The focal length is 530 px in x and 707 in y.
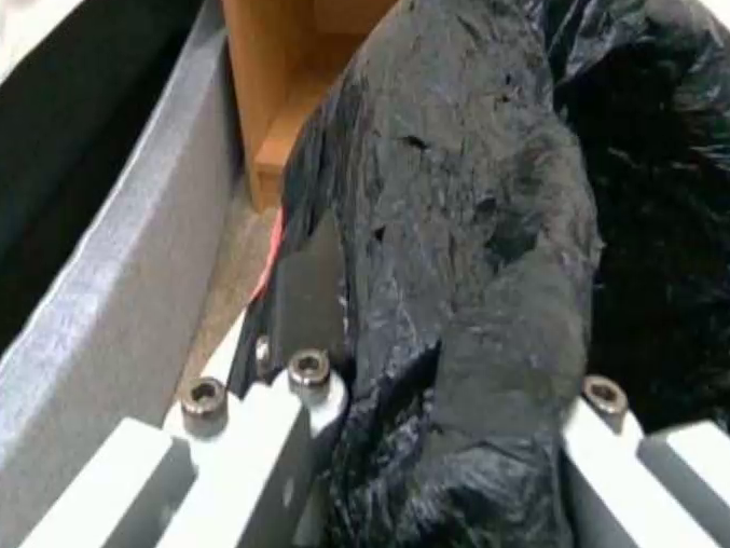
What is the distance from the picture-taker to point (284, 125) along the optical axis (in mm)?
749

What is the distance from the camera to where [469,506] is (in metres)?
0.081

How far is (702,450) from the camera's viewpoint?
89mm

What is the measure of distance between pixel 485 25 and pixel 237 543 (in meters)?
0.106

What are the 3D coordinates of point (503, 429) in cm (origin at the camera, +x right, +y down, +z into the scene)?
(2.1, 1.8, 8.5)

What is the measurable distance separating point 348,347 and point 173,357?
0.511 metres

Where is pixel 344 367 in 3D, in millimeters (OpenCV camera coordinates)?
(-4, 13, 102)

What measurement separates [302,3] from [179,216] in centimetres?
39.4

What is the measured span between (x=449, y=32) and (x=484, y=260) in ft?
0.160

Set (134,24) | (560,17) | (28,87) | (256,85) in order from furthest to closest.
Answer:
(256,85) → (134,24) → (28,87) → (560,17)

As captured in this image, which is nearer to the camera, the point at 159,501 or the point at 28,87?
the point at 159,501

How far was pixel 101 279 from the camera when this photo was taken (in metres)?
0.435

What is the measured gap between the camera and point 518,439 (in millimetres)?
84

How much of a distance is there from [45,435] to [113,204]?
0.175 m

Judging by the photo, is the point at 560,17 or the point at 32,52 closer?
the point at 560,17

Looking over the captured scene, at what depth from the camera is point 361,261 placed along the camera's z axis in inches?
4.17

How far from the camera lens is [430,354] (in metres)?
0.094

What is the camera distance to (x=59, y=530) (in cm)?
7.0

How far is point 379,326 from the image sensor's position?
9.8cm

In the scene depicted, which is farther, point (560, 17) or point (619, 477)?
point (560, 17)

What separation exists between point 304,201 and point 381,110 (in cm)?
2.9

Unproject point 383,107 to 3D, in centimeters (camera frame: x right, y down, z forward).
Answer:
(0.4, -2.9, 12.0)

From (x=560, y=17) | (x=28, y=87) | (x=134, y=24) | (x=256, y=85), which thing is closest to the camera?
(x=560, y=17)
